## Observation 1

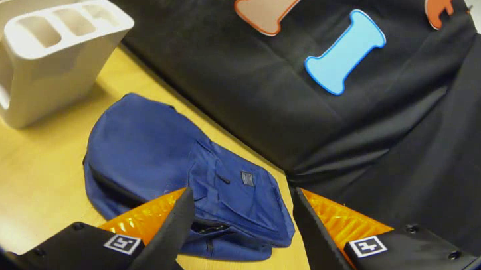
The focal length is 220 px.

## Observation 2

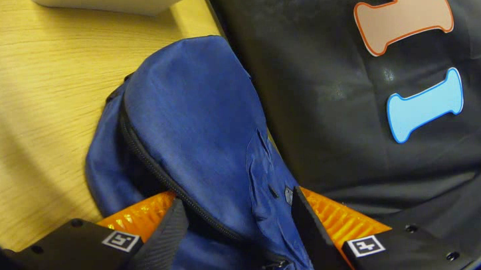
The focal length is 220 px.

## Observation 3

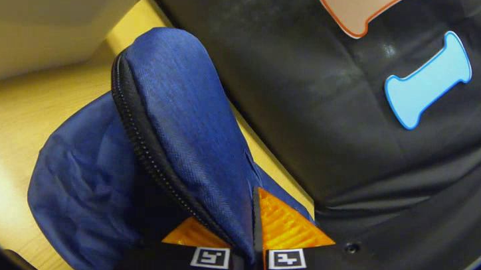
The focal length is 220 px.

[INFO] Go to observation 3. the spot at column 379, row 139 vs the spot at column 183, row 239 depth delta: 343 mm.
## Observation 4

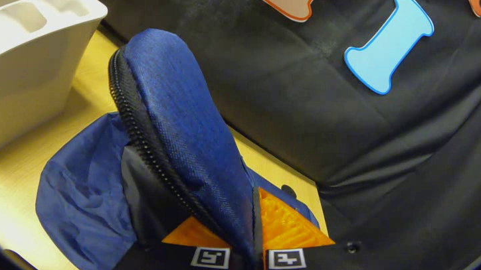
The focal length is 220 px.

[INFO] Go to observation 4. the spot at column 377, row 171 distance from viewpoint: 545 mm.
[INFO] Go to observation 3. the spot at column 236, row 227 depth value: 87 mm.
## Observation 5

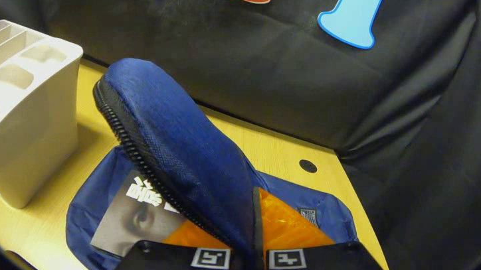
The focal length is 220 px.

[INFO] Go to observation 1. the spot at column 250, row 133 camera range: 665 mm.
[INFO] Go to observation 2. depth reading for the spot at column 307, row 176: 616 mm.
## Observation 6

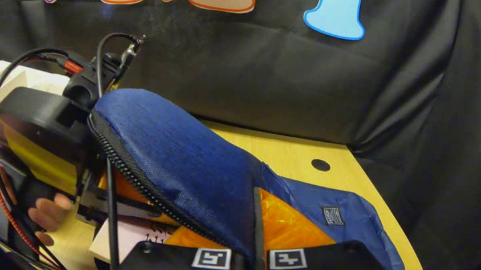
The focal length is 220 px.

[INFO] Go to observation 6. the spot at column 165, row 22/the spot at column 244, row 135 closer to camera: The spot at column 165, row 22.
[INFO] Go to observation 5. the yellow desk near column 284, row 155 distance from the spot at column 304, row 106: 146 mm.
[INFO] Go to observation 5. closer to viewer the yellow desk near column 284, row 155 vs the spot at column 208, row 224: The spot at column 208, row 224.
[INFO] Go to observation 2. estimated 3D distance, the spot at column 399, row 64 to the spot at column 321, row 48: 207 mm.
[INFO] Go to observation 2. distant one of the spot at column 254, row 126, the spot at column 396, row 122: The spot at column 396, row 122.
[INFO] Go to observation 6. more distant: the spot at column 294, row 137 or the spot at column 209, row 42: The spot at column 294, row 137.
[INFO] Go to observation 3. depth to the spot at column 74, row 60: 192 mm.
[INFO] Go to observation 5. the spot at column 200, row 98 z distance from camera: 513 mm.
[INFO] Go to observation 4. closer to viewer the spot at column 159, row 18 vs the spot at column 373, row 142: The spot at column 159, row 18.
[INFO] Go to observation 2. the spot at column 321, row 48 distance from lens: 424 mm.
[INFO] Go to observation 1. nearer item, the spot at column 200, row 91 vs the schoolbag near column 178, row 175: The schoolbag near column 178, row 175.
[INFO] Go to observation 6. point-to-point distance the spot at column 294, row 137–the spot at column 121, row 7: 579 mm.
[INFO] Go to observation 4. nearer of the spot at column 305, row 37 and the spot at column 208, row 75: The spot at column 305, row 37.
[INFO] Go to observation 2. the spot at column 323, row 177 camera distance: 601 mm.
